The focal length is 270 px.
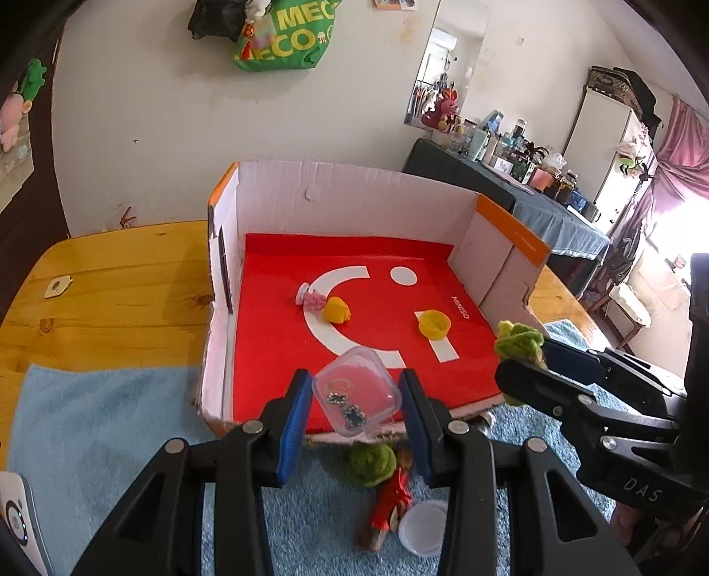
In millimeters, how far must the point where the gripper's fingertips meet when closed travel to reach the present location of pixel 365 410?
26

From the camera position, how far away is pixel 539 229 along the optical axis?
831mm

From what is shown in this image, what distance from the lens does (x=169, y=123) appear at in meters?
0.73

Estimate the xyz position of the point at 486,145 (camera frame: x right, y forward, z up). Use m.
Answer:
(0.594, 0.971, 0.734)

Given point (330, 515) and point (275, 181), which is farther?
point (275, 181)

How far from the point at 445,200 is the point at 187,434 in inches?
13.31

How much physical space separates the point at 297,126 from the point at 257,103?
21.0cm

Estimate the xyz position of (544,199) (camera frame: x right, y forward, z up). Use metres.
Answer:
(0.890, 0.980, 0.511)

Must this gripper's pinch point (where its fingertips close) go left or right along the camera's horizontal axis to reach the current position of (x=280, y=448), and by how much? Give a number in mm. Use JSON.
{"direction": "left", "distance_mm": 22}

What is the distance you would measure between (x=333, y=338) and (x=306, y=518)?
0.470 feet

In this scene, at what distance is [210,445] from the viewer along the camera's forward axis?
0.07 meters

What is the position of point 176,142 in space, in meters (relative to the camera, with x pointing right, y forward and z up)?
(-0.756, 0.806, 0.697)

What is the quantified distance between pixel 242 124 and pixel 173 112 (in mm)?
322

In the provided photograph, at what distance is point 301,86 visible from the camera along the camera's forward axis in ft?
2.69

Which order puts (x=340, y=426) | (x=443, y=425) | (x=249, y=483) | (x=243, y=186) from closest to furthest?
(x=249, y=483)
(x=443, y=425)
(x=340, y=426)
(x=243, y=186)

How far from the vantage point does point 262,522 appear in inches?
1.86

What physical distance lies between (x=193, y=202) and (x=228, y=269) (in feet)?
3.76

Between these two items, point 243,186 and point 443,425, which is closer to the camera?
point 443,425

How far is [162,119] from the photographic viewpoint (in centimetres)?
69.9

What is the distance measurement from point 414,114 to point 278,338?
1.30m

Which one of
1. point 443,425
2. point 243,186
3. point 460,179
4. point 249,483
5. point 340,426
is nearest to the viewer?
point 249,483

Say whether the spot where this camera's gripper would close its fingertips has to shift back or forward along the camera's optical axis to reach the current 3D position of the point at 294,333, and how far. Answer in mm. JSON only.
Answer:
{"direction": "forward", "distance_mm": 92}

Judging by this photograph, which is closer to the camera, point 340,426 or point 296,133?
point 340,426

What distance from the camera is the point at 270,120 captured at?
89.5cm

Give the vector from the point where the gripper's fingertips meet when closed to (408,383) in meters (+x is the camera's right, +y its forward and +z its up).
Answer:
(0.022, -0.026, 0.004)

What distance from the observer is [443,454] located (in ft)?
0.23

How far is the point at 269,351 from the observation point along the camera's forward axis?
0.20m
